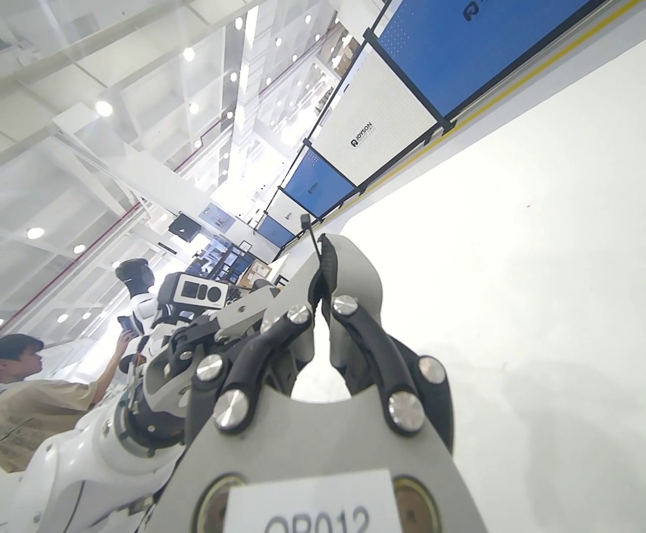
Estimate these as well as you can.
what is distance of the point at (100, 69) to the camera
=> 3908 millimeters
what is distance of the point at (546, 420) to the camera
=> 145 millimeters
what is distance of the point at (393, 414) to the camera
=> 61 millimeters
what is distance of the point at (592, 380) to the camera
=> 140 millimeters
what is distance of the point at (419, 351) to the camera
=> 254 millimeters
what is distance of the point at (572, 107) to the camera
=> 284 millimeters
